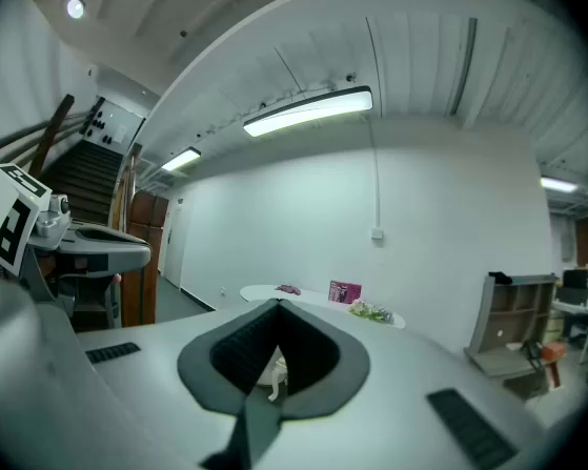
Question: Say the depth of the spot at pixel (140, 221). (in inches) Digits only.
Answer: 20.7

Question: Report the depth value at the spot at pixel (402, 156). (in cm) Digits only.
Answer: 121.2

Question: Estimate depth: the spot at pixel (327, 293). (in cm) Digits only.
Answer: 138.2

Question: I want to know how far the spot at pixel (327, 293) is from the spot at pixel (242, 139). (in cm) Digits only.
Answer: 221.1

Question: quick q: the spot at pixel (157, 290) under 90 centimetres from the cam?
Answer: no

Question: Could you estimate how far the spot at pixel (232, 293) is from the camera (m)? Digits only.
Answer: 1.870

